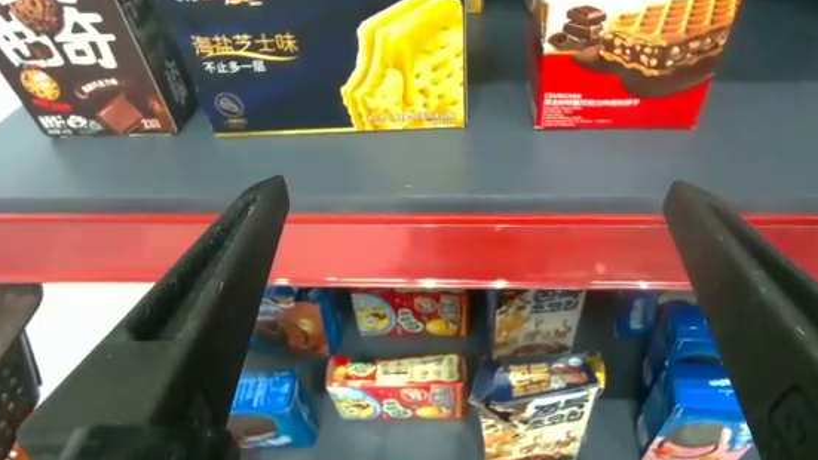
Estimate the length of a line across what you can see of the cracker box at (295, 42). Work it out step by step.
Actual span: about 15.6 cm
Edges: (177, 42), (463, 42)
Span in the image = 463 - 177 = 286 px
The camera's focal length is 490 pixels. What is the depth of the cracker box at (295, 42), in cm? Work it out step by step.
Depth = focal length * actual span / span in the image = 490 * 15.6 / 286 = 26.7 cm
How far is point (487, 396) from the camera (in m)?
0.44
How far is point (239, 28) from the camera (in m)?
0.26
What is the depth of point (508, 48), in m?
0.38
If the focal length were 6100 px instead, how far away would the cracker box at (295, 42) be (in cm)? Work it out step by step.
Depth = focal length * actual span / span in the image = 6100 * 15.6 / 286 = 332.7 cm
